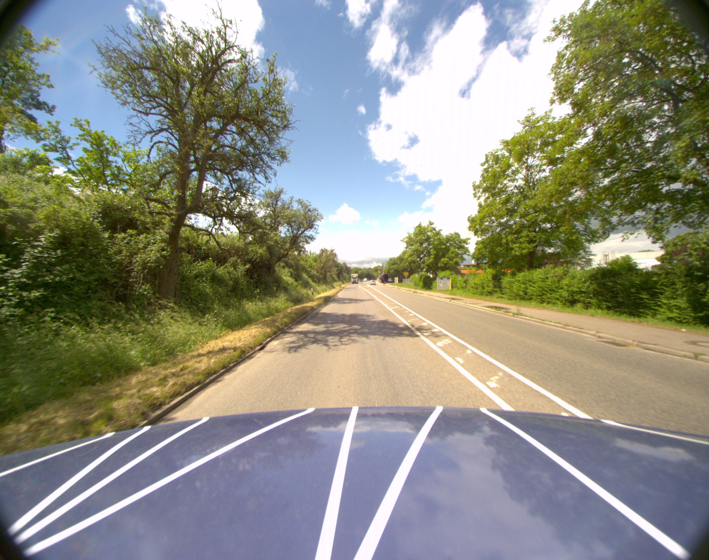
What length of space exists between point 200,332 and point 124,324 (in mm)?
1746

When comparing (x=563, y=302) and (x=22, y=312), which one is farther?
(x=563, y=302)

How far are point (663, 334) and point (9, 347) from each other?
48.7ft

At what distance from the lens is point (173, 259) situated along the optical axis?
8.67 metres

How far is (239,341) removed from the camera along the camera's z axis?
675cm

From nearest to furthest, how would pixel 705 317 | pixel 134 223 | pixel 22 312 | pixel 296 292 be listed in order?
pixel 22 312
pixel 705 317
pixel 134 223
pixel 296 292

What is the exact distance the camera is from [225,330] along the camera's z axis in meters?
8.62

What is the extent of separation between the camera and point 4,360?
12.2 ft

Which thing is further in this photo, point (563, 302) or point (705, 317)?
point (563, 302)

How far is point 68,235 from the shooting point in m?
6.03

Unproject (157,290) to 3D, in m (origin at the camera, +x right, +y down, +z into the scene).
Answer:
(-6.77, 0.25, 8.48)

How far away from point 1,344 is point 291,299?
1397 cm

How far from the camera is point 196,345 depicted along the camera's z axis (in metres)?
6.56

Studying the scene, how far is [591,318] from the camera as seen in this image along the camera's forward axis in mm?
9501

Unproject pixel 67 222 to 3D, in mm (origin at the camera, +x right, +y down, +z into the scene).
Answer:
(-6928, -1444, 5984)

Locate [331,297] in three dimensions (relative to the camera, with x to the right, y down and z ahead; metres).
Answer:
(-2.27, 1.34, 23.34)

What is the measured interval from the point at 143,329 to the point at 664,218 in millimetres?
14882

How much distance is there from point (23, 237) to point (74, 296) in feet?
6.24

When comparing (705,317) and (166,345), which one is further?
(705,317)

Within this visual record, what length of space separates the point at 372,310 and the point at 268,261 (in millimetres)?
9215

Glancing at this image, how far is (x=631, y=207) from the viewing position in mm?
10218

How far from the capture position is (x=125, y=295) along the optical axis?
8077mm

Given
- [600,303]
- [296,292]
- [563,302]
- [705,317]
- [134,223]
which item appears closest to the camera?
[705,317]
